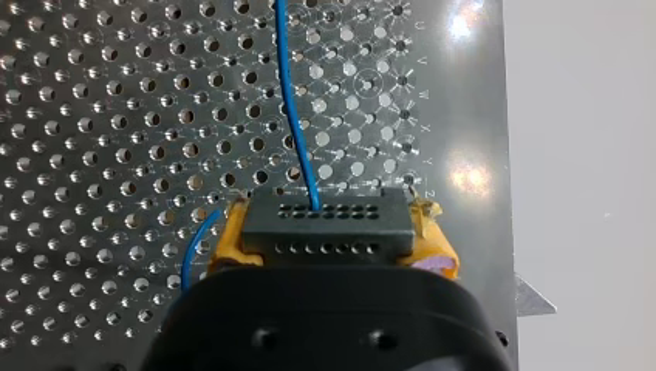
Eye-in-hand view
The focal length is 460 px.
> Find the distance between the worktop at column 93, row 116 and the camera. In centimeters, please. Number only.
27.8
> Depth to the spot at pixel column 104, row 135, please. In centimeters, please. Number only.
28.1
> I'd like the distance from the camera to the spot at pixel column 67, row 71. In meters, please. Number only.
0.276
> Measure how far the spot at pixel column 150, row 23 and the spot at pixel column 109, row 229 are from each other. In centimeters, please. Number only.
12.6
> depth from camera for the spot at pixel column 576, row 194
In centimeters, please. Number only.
30.0
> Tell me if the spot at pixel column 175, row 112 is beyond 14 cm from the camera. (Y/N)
Y
